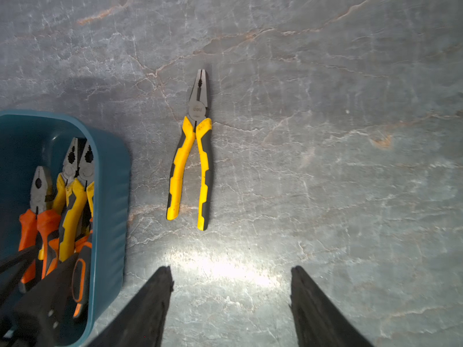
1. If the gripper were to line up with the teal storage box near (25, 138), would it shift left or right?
Left.
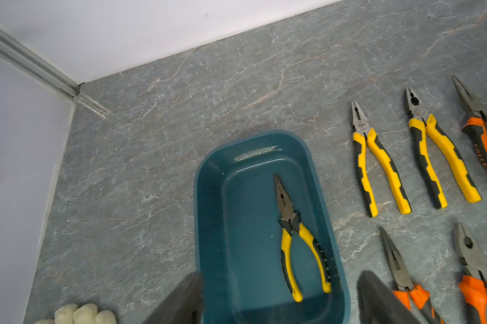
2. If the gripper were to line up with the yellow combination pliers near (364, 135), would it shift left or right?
Right.
